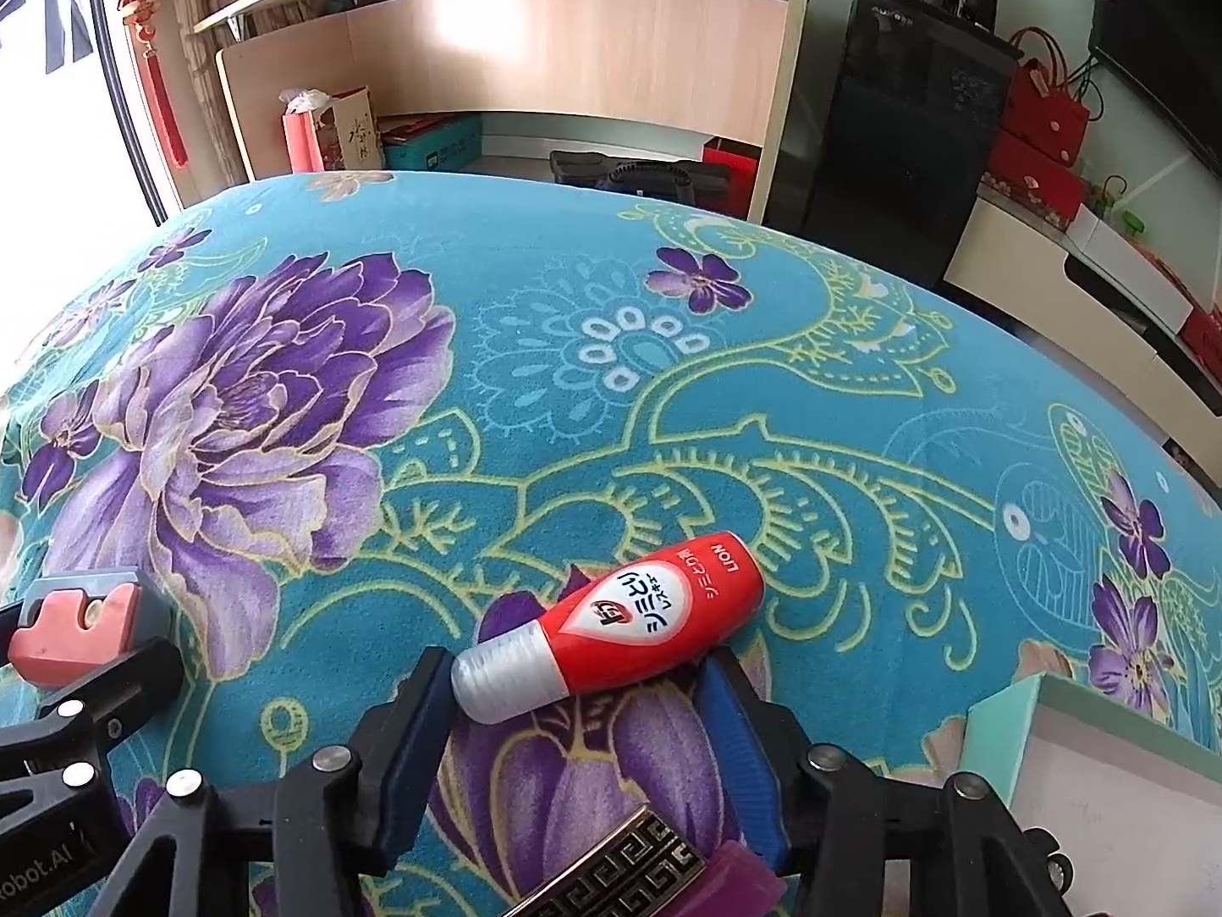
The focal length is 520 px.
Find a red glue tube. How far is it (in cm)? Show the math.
Location: (653, 614)
Edges: (458, 704), (758, 567)
Size in pixels = sqrt((758 - 458)**2 + (704 - 567)**2) = 330 px
Physical size ~ 7.6 cm
Distance = focal length * physical size / size in pixels = 520 * 7.6 / 330 = 12.0 cm
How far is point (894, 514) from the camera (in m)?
0.141
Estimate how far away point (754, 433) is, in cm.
15.5
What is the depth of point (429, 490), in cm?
14.6
